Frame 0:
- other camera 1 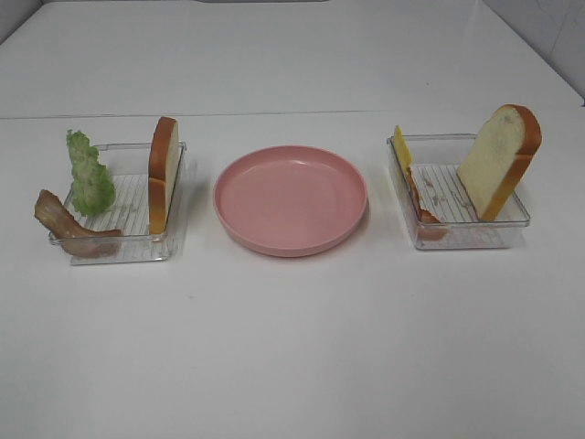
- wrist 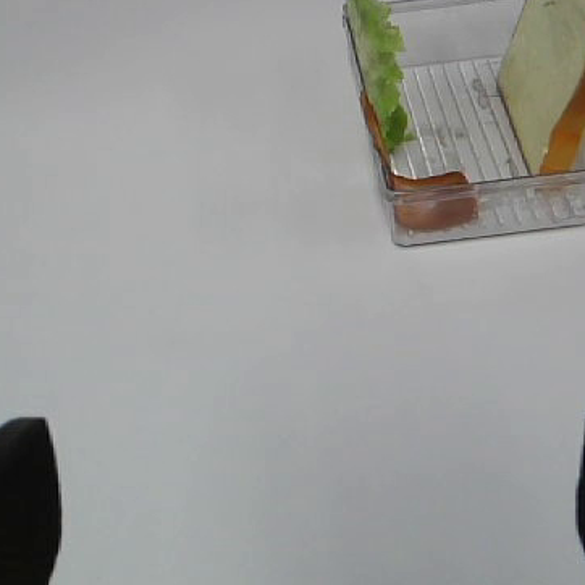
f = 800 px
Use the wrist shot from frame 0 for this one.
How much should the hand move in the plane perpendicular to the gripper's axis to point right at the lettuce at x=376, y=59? To aim the arm at the lettuce at x=376, y=59, jog it 4.4cm right and 1.4cm up.
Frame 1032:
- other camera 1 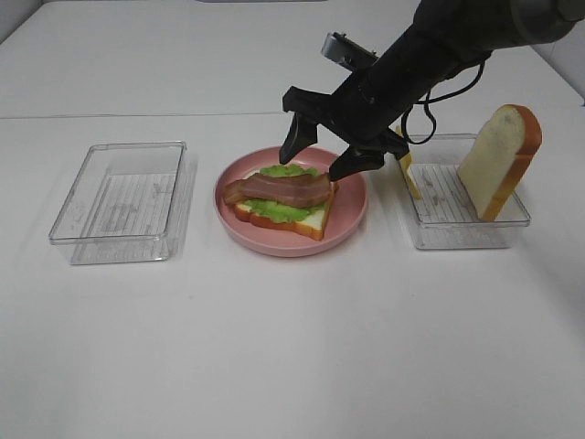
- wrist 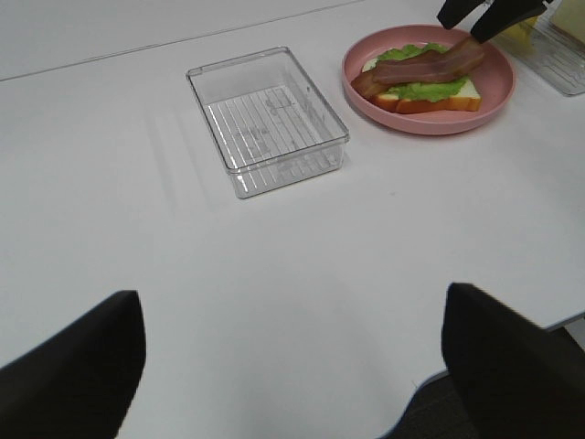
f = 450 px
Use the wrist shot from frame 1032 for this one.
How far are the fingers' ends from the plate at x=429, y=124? From the end effector fingertips to the plate at x=429, y=124 it is 43.3cm.
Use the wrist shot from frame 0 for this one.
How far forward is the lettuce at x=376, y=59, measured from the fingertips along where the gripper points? Projected onto the approach axis, the distance from the fingertips to the lettuce at x=376, y=59 comes to 38.8cm.
